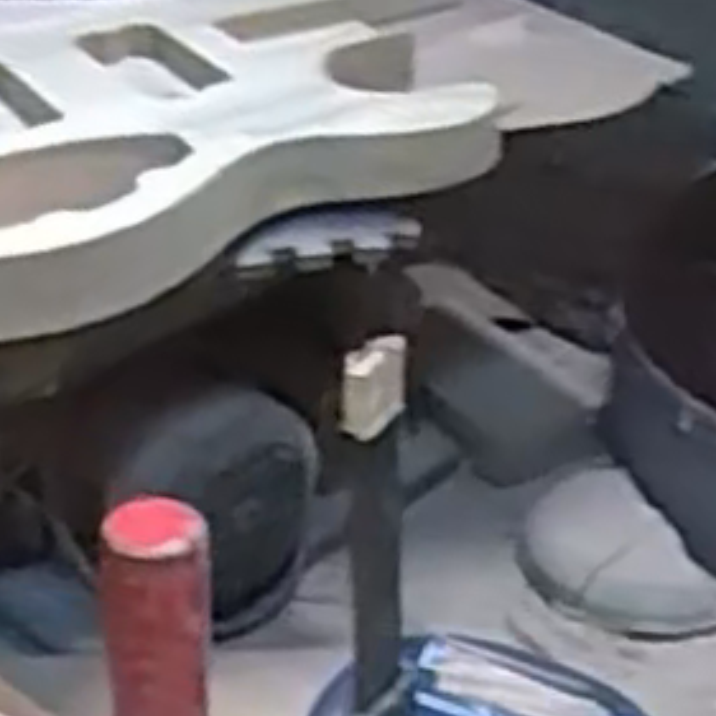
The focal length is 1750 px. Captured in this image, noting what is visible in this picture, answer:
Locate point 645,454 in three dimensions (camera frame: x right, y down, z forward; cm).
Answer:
(17.1, 5.7, 104.4)

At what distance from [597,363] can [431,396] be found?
6.18 inches

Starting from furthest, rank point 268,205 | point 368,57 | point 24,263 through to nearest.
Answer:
point 368,57, point 268,205, point 24,263

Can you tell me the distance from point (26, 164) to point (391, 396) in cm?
27.4

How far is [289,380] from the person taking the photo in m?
1.051

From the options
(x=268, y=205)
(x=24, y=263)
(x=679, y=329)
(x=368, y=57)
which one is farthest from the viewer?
(x=679, y=329)

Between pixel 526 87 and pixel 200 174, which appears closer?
pixel 200 174

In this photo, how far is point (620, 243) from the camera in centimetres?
127.8

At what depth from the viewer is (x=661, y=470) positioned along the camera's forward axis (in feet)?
3.388

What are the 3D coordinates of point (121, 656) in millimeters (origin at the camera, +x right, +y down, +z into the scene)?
(-70, 87, 519)

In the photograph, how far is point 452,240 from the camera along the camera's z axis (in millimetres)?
1359

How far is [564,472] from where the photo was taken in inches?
44.35

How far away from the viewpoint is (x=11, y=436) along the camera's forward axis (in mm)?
938

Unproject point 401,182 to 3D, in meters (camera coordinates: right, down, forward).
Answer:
(0.022, -0.088, 0.871)

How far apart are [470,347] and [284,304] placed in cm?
20.6

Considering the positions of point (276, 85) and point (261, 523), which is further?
point (261, 523)

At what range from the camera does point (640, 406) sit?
104.4 cm

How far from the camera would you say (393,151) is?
855mm

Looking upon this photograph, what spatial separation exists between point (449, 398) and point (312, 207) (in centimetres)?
33.8

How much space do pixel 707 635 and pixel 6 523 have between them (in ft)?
1.341

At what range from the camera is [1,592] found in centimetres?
100.8

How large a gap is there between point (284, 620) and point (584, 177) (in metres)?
0.436
